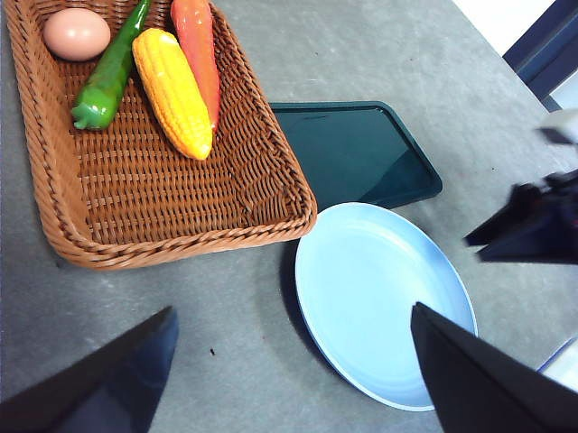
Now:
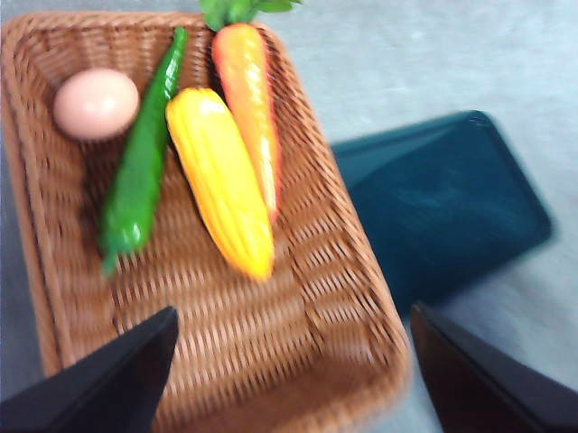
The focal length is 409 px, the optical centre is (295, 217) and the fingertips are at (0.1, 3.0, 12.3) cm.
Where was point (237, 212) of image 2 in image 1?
[185, 105]
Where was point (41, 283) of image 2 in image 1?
[35, 123]
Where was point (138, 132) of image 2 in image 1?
[109, 55]
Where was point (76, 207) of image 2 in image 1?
[58, 96]
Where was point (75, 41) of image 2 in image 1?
out of view
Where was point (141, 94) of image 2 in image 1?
[113, 34]
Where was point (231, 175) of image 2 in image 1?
[181, 82]
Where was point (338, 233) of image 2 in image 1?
[264, 135]
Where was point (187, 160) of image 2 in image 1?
[147, 73]
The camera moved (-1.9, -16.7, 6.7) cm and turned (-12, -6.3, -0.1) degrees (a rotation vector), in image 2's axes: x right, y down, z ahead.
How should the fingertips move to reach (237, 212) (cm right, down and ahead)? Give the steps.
Match in image 1: (185, 105)
Lens distortion: small
With the camera's turn undone = (185, 105) rotated by (12, 6.3, 0.1) degrees = (225, 10)
Disparity in y = 10 - 212 = -202 px
Pixels from centre = 10 - 217 = -207 px
Depth = (focal length * move down - pixels from centre * move ahead) / disparity = (409 * (-16.7) - (-207) * 6.7) / (-202) = (-6830.3 - (-1386.9)) / (-202) = -5443.4 / (-202) = 26.9 cm
Right of the camera = (x - centre x) * depth / focal length = (237 - 295) * 26.9 / 409 = -3.8 cm
Down from the camera = (y - centre y) * depth / focal length = (212 - 217) * 26.9 / 409 = -0.3 cm
Offset = (right, down, depth) - fingertips = (-3.8, -0.3, 26.9) - (0.1, 3.0, 12.3) = (-3.9, -3.3, 14.6) cm
Would the fingertips close on that exact spot? no
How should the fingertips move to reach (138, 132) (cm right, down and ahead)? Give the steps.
Match in image 1: (109, 55)
Lens distortion: small
With the camera's turn undone = (109, 55) rotated by (12, 6.3, 0.1) degrees = (144, -45)
Disparity in y = -45 - 132 = -177 px
Pixels from centre = -45 - 217 = -262 px
Depth = (focal length * move down - pixels from centre * move ahead) / disparity = (409 * (-16.7) - (-262) * 6.7) / (-177) = (-6830.3 - (-1755.4)) / (-177) = -5074.9 / (-177) = 28.7 cm
Right of the camera = (x - centre x) * depth / focal length = (138 - 295) * 28.7 / 409 = -11.0 cm
Down from the camera = (y - centre y) * depth / focal length = (132 - 217) * 28.7 / 409 = -6.0 cm
Offset = (right, down, depth) - fingertips = (-11.0, -6.0, 28.7) - (0.1, 3.0, 12.3) = (-11.1, -9.0, 16.4) cm
Would the fingertips close on that exact spot? no
